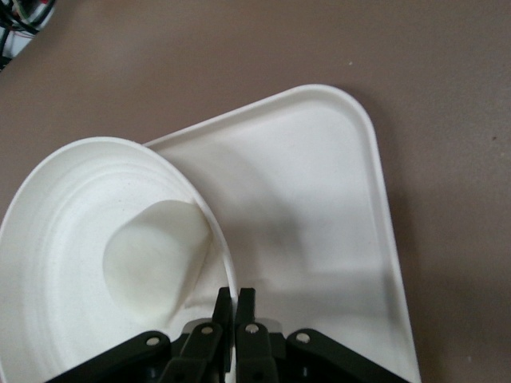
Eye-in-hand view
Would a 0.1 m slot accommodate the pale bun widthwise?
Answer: yes
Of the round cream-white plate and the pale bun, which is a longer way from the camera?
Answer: the round cream-white plate
